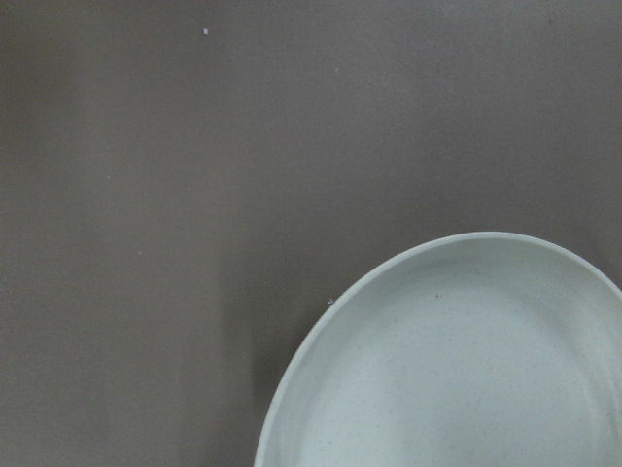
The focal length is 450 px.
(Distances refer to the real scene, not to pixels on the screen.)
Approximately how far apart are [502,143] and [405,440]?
151 millimetres

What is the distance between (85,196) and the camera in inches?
6.94

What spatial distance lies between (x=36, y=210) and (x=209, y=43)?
3.85 inches

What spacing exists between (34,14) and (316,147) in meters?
0.124

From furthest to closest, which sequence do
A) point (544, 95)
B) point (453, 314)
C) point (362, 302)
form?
1. point (544, 95)
2. point (453, 314)
3. point (362, 302)

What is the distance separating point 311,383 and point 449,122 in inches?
5.51

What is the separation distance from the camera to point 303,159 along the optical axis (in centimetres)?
20.1

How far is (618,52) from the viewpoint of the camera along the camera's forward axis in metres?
0.256

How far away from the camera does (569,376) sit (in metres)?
0.222

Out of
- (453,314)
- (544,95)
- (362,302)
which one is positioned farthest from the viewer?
(544,95)

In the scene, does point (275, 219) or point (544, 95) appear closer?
point (275, 219)

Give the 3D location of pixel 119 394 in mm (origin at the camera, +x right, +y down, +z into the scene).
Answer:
(-74, 61, 174)

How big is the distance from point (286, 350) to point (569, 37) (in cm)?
22.6

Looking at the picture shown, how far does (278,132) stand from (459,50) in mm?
105

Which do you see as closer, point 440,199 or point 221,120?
point 221,120

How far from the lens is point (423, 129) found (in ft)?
0.716

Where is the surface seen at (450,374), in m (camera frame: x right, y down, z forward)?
(0.063, 0.063, 0.206)

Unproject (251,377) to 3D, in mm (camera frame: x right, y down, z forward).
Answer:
(-25, 58, 188)

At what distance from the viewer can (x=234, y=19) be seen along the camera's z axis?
19.8 centimetres

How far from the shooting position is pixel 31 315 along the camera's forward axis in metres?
0.168

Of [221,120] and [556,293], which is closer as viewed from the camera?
[221,120]

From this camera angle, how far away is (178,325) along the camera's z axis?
0.181m

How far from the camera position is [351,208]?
205mm
